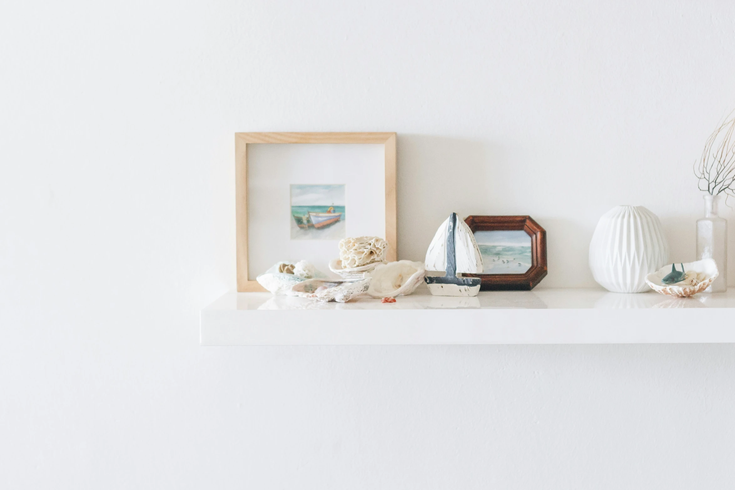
Q1. The clear glass bottle vase near [714, 241] — real length? A rough figure will do. Answer in a sentence.
A1. A ruler laid along the clear glass bottle vase near [714, 241] would read about 128 millimeters.

Q2. Width of the clear glass bottle vase near [714, 241] please. A rough figure will do. Answer in a sentence.
A2. The true width of the clear glass bottle vase near [714, 241] is 40 millimeters.

Q3. How long does the ceramic sailboat figurine near [453, 260] measure from end to end? A rough figure will do. Answer in a sentence.
A3. The longest visible dimension of the ceramic sailboat figurine near [453, 260] is 103 millimeters.

Q4. Would the ceramic sailboat figurine near [453, 260] make it through a 100 millimeters-wide passage? True or false?
A4. True

Q5. What does the white ribbed vase near [627, 248] measure across? A rough figure will do. Answer in a sentence.
A5. To grasp the white ribbed vase near [627, 248], the gripper must open about 102 millimeters.

Q6. how far away is the clear glass bottle vase near [714, 241] from the camera in this shot
A rough figure will do. Answer in a sentence.
A6. From where the picture was taken, the clear glass bottle vase near [714, 241] is about 882 millimeters away.

